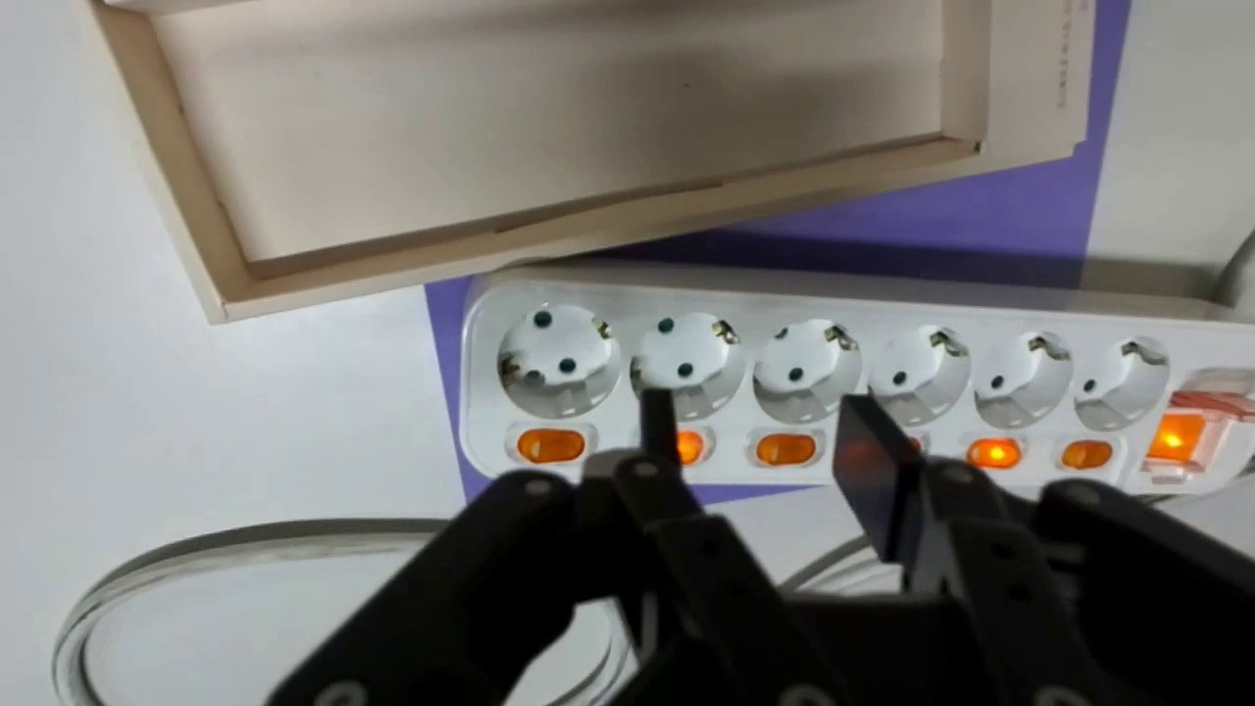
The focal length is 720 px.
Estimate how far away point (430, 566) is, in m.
0.098
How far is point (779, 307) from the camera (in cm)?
23.1
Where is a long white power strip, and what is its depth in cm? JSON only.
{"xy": [1047, 383], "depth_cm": 27.4}
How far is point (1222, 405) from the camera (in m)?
0.281
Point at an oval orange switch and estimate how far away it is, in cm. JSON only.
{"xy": [546, 444], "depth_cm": 23.6}
